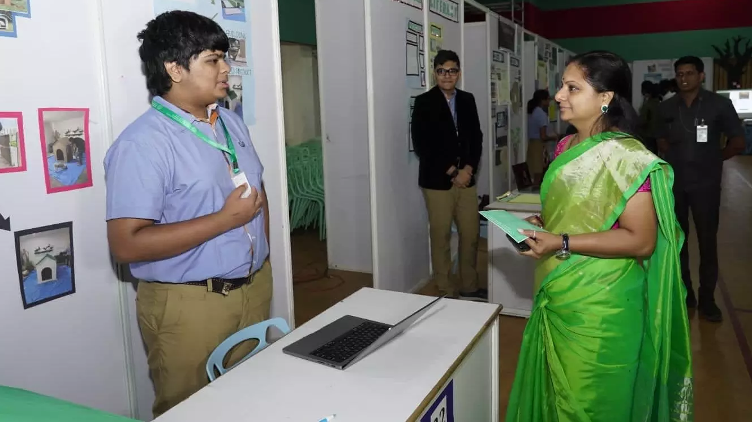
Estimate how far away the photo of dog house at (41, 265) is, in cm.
140.4
